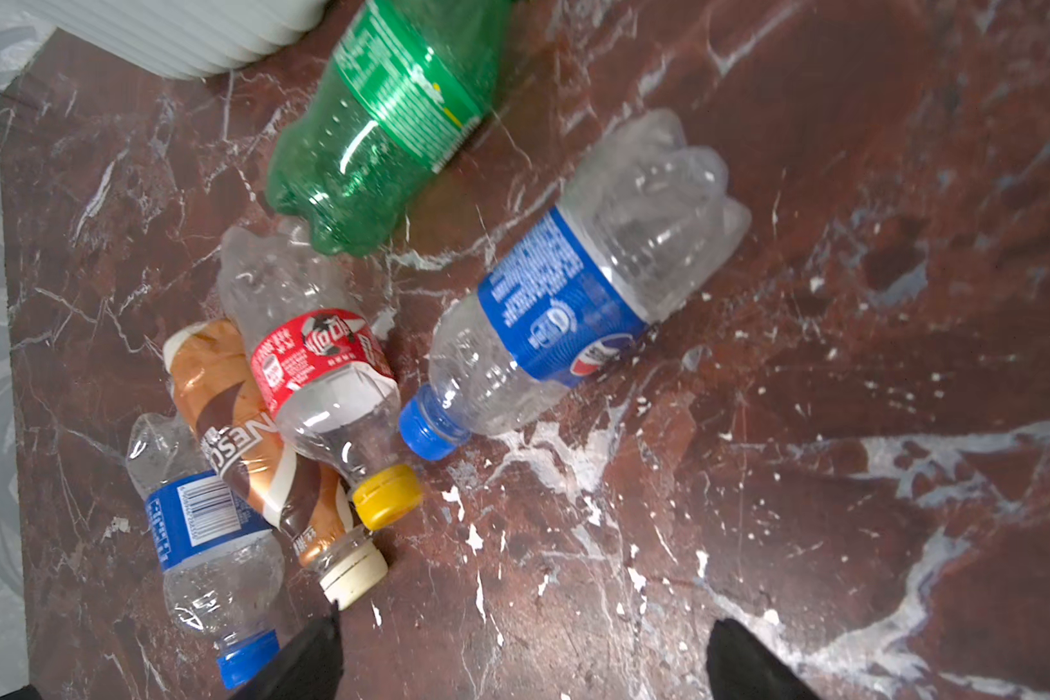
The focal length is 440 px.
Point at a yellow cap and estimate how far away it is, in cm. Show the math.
Pixel: (386, 494)
Edge pixels: (376, 473), (399, 518)
Span in pixels = sqrt((399 - 376)^2 + (518 - 473)^2) = 51 px
Physical span ≈ 2.2 cm
Distance from the camera = focal length * physical span / span in pixels = 440 * 2.2 / 51 = 19.0 cm
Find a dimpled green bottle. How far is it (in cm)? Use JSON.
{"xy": [407, 84], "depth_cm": 17.7}
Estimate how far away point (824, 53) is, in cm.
16.0
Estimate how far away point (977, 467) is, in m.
0.142
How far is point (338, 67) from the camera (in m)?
0.181
